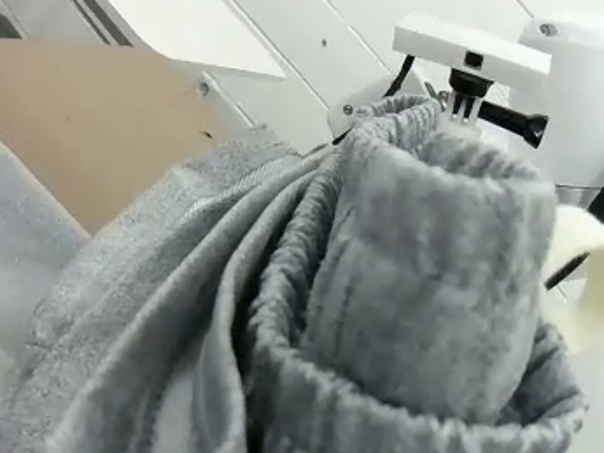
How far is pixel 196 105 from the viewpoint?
74.3 centimetres

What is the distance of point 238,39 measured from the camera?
1.151m

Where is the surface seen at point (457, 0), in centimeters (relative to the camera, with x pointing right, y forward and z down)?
(40.7, 152.2, -57.5)

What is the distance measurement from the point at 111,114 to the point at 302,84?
3.679 ft

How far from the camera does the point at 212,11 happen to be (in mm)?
1148

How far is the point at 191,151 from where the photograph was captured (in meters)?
0.641

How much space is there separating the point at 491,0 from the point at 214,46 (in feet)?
2.844

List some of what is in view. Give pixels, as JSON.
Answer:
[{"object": "training pants", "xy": [387, 329]}]

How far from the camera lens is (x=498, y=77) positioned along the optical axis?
0.312 m

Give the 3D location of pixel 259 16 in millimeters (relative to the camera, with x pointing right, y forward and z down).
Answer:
(-105, 1607, -555)

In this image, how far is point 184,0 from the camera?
40.71 inches

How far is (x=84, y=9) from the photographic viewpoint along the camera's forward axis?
78.2 cm

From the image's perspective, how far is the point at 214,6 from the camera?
1.176 m
